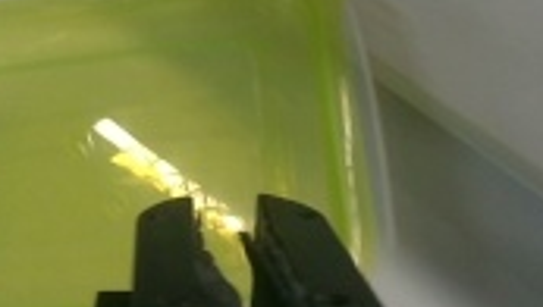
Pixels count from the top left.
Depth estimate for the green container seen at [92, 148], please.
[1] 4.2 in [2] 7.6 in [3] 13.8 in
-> 2
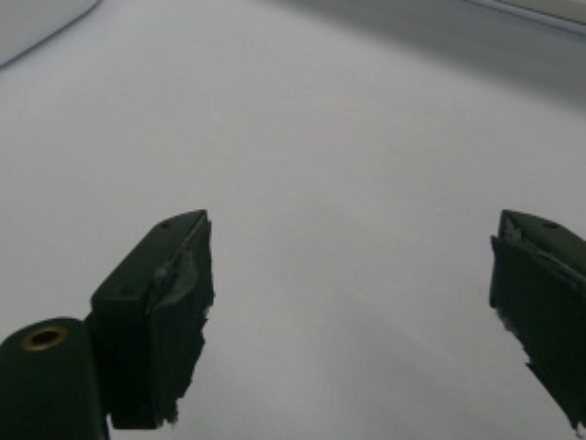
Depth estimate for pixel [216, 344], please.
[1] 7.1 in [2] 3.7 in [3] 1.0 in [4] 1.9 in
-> 1
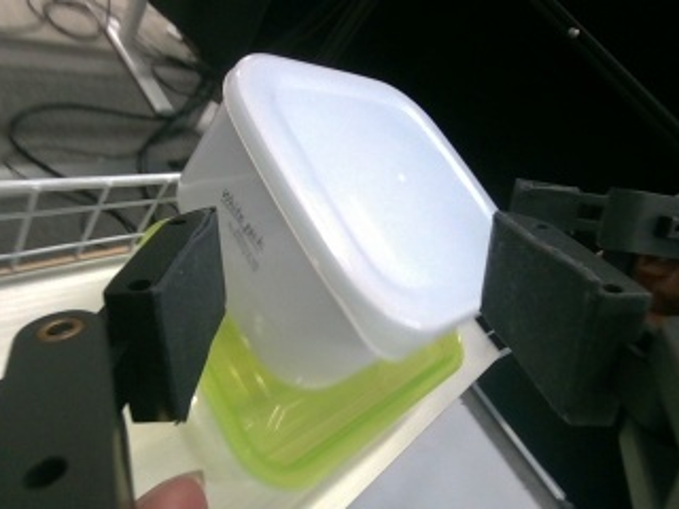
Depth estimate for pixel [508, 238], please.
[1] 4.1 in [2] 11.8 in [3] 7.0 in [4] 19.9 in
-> 1
